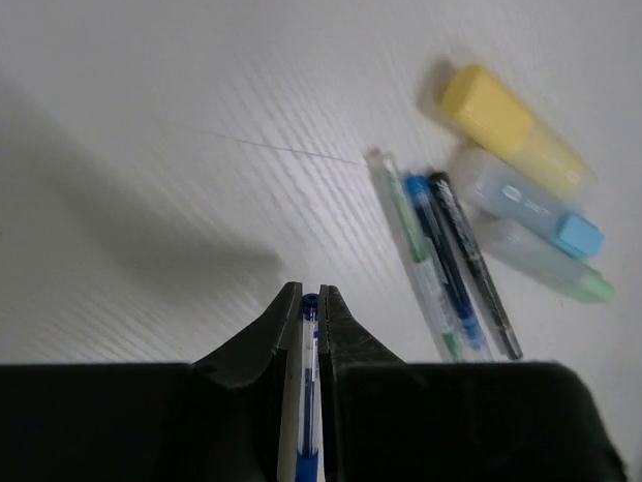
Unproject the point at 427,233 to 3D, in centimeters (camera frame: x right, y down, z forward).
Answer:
(4.8, -0.3, 18.3)

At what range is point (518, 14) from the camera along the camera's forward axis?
0.577ft

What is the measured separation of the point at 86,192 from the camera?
0.409ft

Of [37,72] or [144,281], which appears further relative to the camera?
[144,281]

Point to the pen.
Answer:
[310,310]

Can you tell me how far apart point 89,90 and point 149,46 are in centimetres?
2.2

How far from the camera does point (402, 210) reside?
0.178m

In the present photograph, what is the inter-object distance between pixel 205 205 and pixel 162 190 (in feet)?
0.048

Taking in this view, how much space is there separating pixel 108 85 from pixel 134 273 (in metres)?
0.060

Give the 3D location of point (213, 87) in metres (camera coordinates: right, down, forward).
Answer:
(-0.035, -0.050, 0.131)

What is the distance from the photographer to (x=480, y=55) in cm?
17.3

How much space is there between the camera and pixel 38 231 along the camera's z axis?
122 mm

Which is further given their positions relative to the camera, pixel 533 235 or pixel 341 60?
pixel 533 235

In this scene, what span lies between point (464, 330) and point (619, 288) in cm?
15.7

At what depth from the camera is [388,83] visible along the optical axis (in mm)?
158

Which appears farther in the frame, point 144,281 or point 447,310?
point 447,310

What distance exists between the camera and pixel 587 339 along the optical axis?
29.1 cm

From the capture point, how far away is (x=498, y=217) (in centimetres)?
19.5
